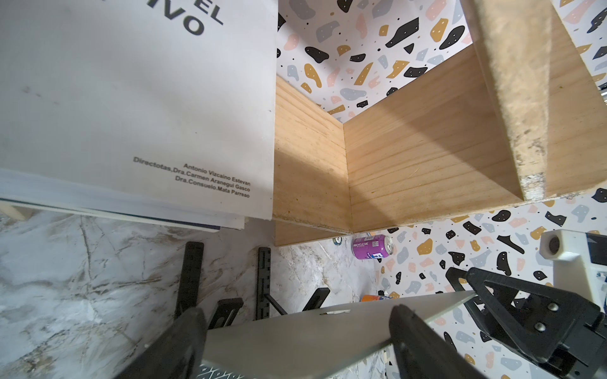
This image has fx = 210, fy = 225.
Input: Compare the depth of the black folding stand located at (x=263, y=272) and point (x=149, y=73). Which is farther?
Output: Looks like the black folding stand located at (x=263, y=272).
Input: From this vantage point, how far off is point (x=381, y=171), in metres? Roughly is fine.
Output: Roughly 0.33 metres.
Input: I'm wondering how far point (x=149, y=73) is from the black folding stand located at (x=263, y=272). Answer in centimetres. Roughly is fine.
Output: Roughly 39 centimetres in a straight line.
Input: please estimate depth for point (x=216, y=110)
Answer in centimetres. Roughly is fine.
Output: Its depth is about 14 centimetres.
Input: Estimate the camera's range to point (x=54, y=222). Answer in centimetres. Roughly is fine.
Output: Point (x=54, y=222) sits about 27 centimetres away.
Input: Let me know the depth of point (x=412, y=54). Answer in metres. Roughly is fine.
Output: Approximately 0.43 metres.
